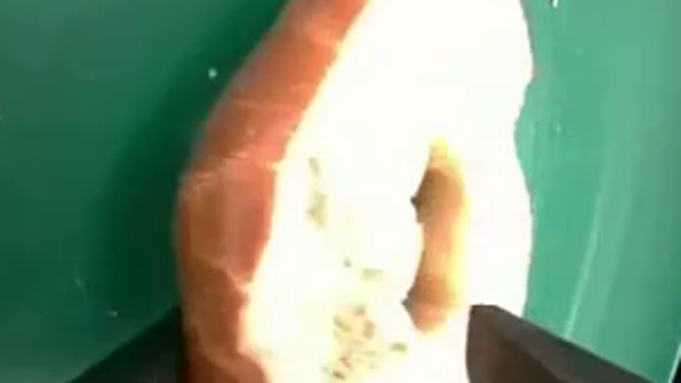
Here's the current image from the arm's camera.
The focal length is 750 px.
Verify: the pale bagel located at (368, 228) has smaller depth from the camera than the surface at (166, 262). Yes or no? Answer: Yes
What depth would a depth sensor at the camera report for the surface at (90, 255)? Answer: 111 millimetres
From where this photo was taken, how far away is the surface at (292, 53)? Answer: 95 millimetres
Is the surface at (519, 237) more in the foreground than the surface at (384, 274)? Yes or no? Answer: No
Please compute the straight-line distance between the surface at (519, 237) and the pale bagel located at (368, 228). Answer: 51 millimetres
